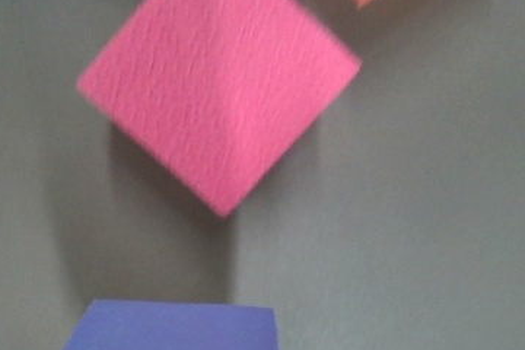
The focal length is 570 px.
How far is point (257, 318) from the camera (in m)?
0.164
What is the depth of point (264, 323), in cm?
16.1
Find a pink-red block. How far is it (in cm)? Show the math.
Location: (220, 69)
Edges: (142, 2), (295, 140)
Size in the image = √((295 - 142)² + (140 - 2)²) = 206 px
Physical size ≈ 5.9 cm
Distance = focal length × physical size / size in the image = 570 × 5.9 / 206 = 16.3 cm
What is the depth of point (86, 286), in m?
0.240
